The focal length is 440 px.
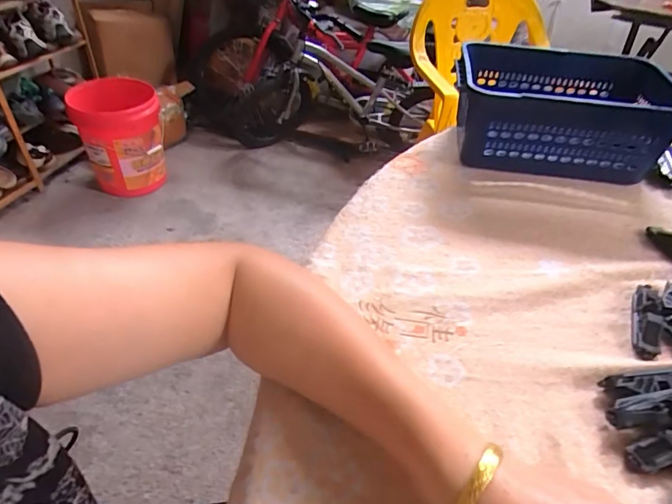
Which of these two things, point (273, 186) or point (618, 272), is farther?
point (273, 186)

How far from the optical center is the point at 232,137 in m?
1.89

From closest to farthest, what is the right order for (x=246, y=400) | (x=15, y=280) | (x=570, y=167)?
(x=15, y=280)
(x=570, y=167)
(x=246, y=400)

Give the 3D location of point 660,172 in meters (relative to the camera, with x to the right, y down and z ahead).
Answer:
(0.405, -0.100, 0.548)

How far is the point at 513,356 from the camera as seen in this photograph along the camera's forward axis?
34.6 centimetres

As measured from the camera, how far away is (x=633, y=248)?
1.483 ft

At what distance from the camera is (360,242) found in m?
0.43

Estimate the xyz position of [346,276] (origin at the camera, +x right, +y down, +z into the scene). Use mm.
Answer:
(9, 22, 398)

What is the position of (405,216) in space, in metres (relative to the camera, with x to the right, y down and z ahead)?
(0.074, -0.039, 0.471)

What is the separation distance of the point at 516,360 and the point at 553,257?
0.461 feet

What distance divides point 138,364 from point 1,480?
0.269ft

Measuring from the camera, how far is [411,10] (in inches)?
81.00

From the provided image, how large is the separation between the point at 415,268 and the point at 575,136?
0.27m

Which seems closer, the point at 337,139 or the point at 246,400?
the point at 246,400

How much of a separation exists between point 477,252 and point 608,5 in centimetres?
188.1

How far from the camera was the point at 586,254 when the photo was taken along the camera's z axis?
44.0 centimetres

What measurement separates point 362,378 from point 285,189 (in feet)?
5.03

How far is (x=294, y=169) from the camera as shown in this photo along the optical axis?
6.071 feet

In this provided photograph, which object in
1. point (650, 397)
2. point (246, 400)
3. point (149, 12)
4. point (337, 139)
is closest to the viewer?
point (650, 397)

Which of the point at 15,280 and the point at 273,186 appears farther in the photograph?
the point at 273,186

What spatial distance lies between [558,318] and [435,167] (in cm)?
24.5

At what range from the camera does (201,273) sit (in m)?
0.31

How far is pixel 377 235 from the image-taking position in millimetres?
444
